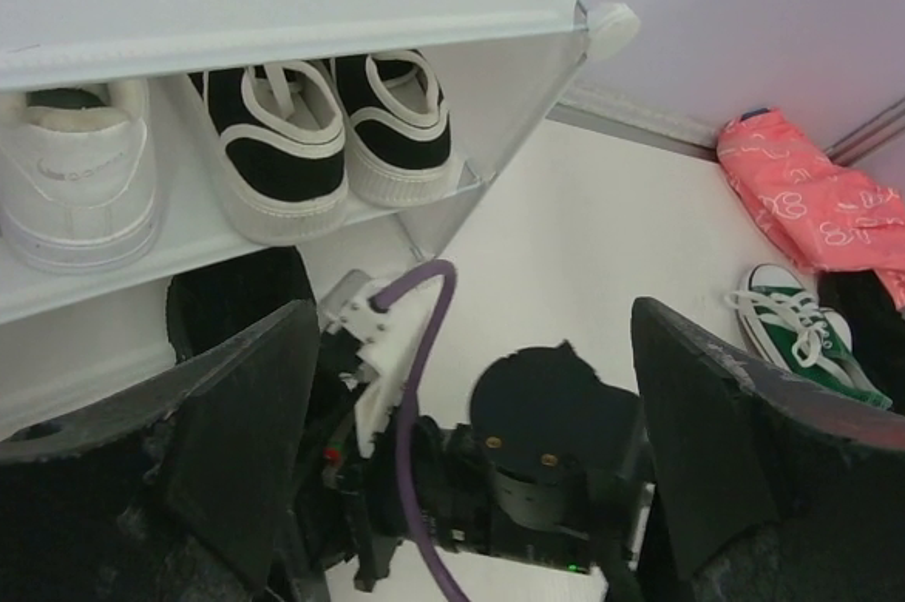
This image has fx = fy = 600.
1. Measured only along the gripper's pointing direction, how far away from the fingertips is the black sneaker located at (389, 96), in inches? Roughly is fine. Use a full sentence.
Along the tool axis, the black sneaker located at (389, 96) sits beyond the tool tip by 9 in.
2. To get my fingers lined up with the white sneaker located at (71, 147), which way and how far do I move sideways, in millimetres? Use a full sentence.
To line the gripper up with the white sneaker located at (71, 147), it needs to move 170 mm left.
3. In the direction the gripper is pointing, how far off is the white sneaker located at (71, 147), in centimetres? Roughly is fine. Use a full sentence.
The forward offset of the white sneaker located at (71, 147) from the gripper's fingertips along the gripper's axis is 11 cm.
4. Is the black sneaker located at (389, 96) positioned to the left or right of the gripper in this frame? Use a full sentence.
With respect to the fingers, the black sneaker located at (389, 96) is located on the left.
